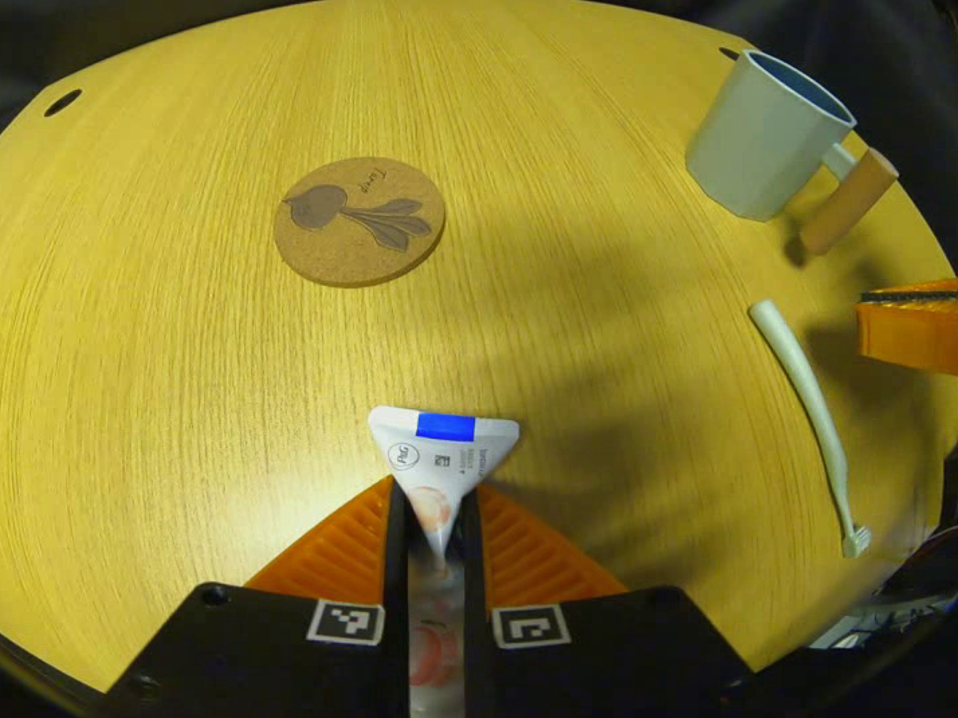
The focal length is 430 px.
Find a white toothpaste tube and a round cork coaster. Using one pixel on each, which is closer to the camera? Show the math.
White toothpaste tube: at (444, 450), depth ≈ 12.6 cm
Round cork coaster: at (361, 215), depth ≈ 19.2 cm
Comparison: 12.6 < 19.2
Closer to the camera: white toothpaste tube
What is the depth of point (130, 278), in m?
0.177
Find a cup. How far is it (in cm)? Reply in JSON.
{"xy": [778, 121], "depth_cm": 14.6}
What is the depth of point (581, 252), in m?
0.191
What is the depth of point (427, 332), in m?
0.170
